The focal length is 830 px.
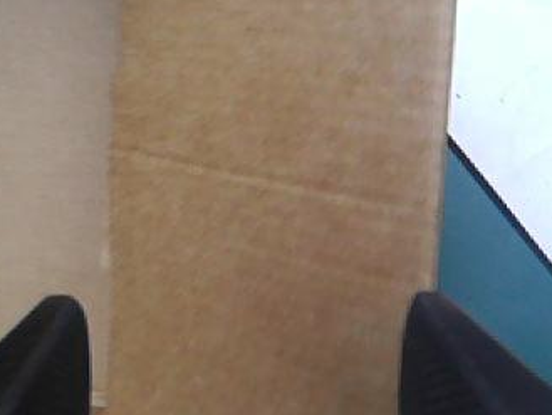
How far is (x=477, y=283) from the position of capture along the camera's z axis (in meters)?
0.287

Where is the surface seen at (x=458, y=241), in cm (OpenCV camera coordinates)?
(6.1, 1.1, 28.6)

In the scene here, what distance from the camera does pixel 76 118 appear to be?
0.906 feet

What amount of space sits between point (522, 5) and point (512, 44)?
0.018 m

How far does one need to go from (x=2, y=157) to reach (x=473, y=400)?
222 mm

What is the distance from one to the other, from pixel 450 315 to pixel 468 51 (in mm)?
283

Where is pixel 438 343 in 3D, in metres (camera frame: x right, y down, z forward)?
(0.020, 0.016, 0.105)

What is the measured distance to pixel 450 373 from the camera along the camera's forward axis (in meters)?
0.101

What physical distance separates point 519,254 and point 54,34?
173 millimetres

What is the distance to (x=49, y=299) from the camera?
0.118 m

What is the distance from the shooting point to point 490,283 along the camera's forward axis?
0.287 meters

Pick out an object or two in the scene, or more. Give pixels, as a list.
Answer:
- box (281, 108)

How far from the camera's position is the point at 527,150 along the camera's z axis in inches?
14.81

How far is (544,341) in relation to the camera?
0.287 metres

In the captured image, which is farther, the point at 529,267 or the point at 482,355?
the point at 529,267

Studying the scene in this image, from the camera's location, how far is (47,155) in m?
0.278
